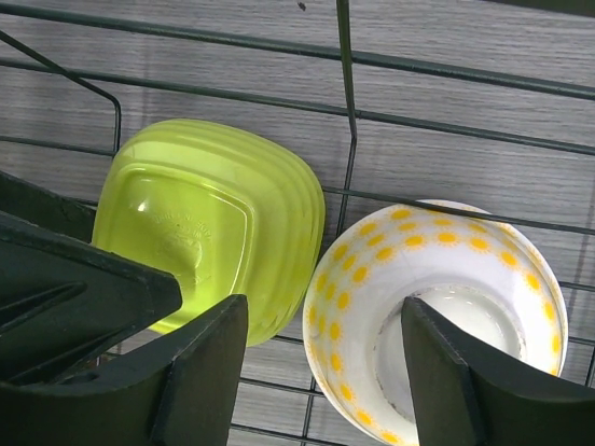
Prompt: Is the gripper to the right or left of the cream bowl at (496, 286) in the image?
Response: Left

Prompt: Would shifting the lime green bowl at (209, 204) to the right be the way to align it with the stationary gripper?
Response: Yes

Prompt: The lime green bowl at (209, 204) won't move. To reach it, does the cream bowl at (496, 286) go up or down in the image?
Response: Up

